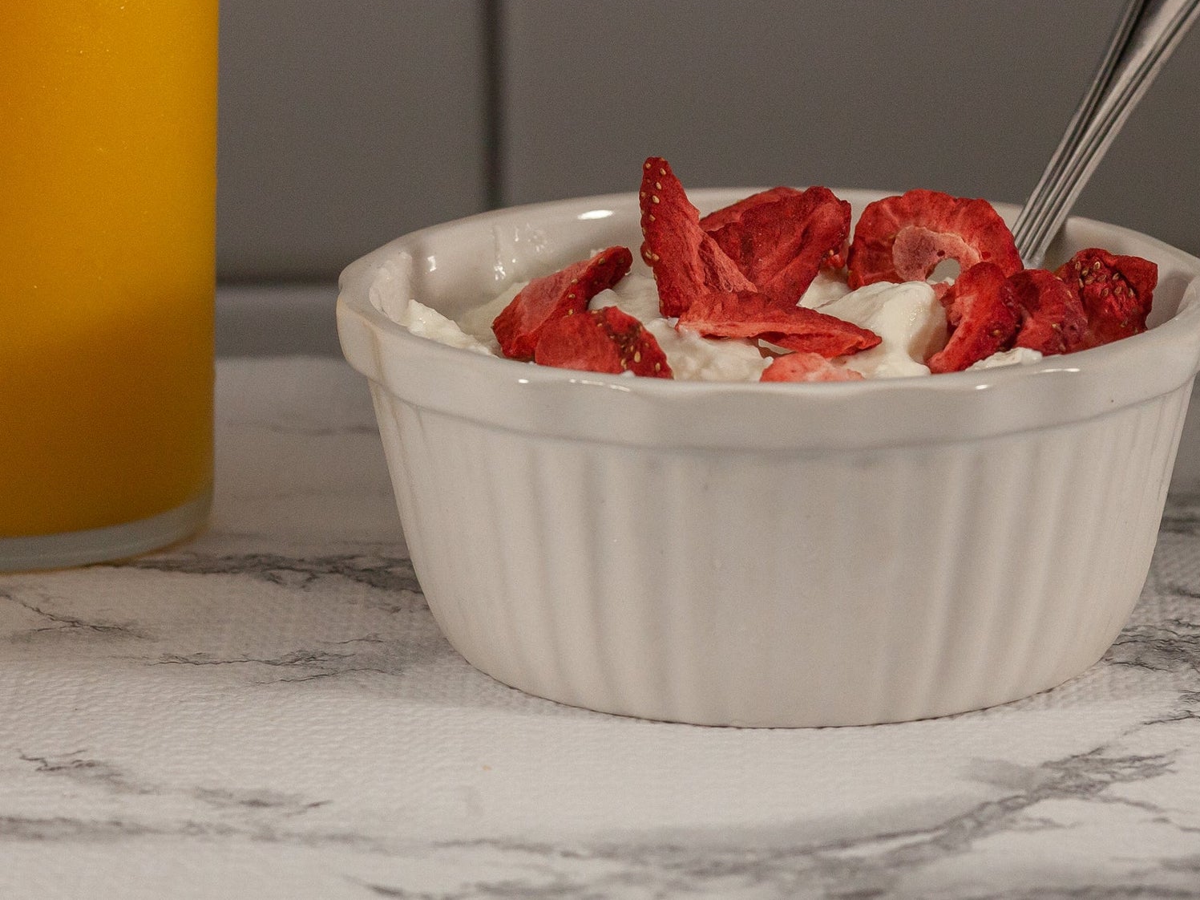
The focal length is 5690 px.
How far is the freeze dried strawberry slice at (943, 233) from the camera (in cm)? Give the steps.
Edge pixels: (847, 263), (1017, 250)
Real size ≈ 2.5 cm
Size in the image = √((1017 − 847)² + (263 − 250)²) = 170 px
Depth = focal length × real size ÷ size in the image = 5690 × 2.5 ÷ 170 = 83.7 cm
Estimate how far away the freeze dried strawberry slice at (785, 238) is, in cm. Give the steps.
Edge pixels: (701, 226), (851, 226)
Real size ≈ 2.2 cm
Size in the image = 851 − 701 = 150 px
Depth = focal length × real size ÷ size in the image = 5690 × 2.2 ÷ 150 = 83.5 cm
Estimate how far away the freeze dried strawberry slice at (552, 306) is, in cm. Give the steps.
Edge pixels: (505, 355), (624, 247)
Real size ≈ 2.3 cm
Size in the image = √((624 − 505)² + (355 − 247)²) = 161 px
Depth = focal length × real size ÷ size in the image = 5690 × 2.3 ÷ 161 = 81.3 cm
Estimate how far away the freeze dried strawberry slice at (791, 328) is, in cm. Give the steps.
Edge pixels: (688, 308), (879, 340)
Real size ≈ 2.7 cm
Size in the image = √((879 − 688)² + (340 − 308)²) = 194 px
Depth = focal length × real size ÷ size in the image = 5690 × 2.7 ÷ 194 = 79.2 cm
